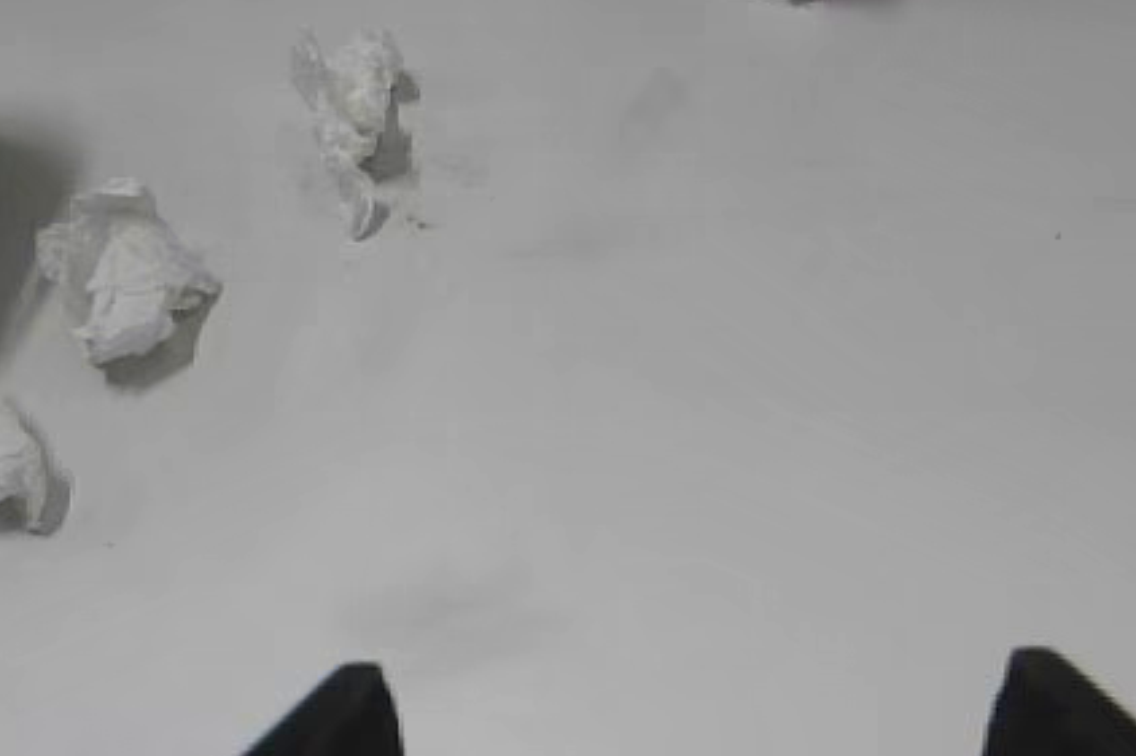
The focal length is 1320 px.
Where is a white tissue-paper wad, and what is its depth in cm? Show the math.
Position in the image: (127, 273)
Opposite edges: (71, 211), (166, 338)
Apparent span = sqrt((166 - 71)**2 + (338 - 211)**2) = 159 px
True span ~ 5.4 cm
Distance = focal length * true span / apparent span = 1320 * 5.4 / 159 = 44.8 cm
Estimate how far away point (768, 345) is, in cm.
42.6
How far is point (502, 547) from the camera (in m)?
0.387
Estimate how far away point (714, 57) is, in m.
0.511
